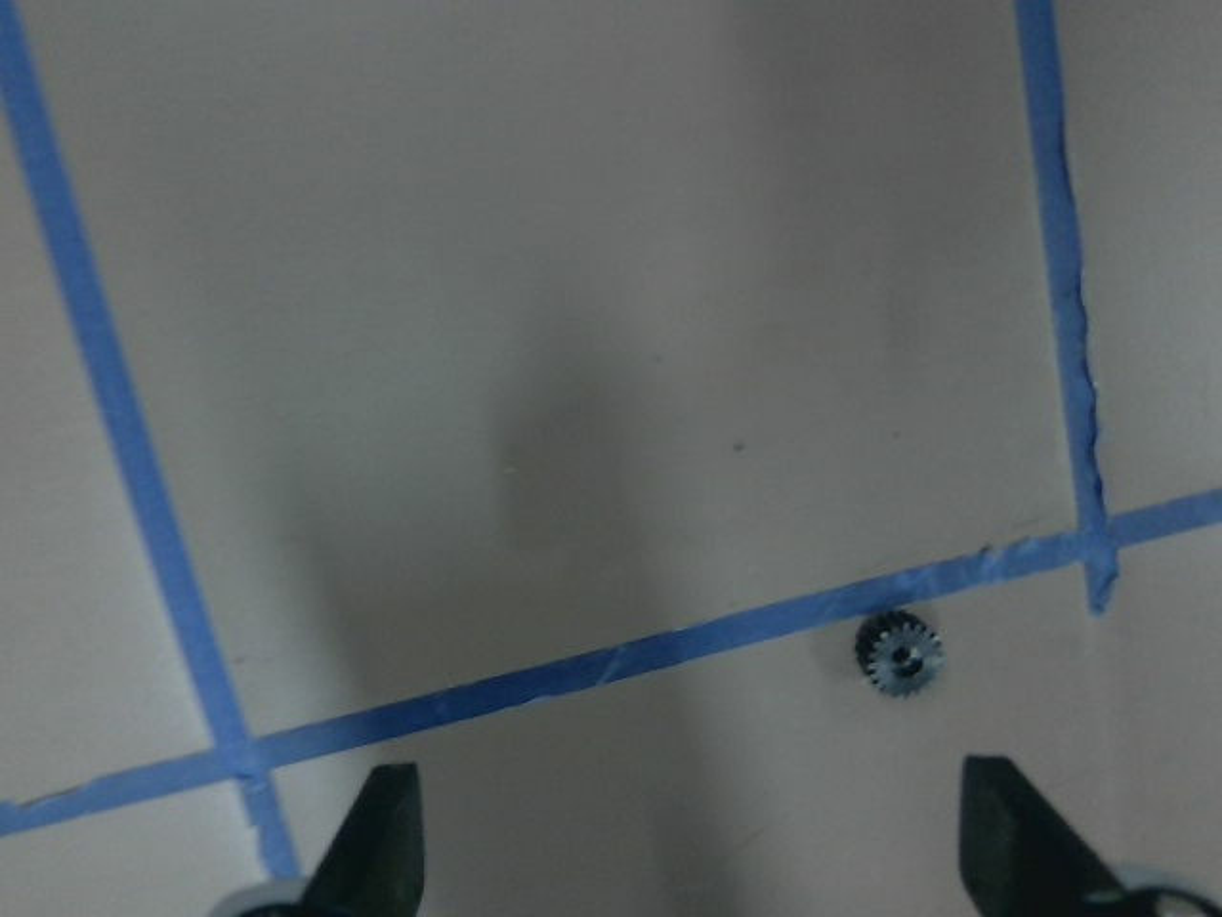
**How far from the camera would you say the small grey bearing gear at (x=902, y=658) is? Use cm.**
Somewhere near 24 cm.

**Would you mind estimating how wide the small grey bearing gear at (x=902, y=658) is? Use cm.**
Looks like 2 cm.

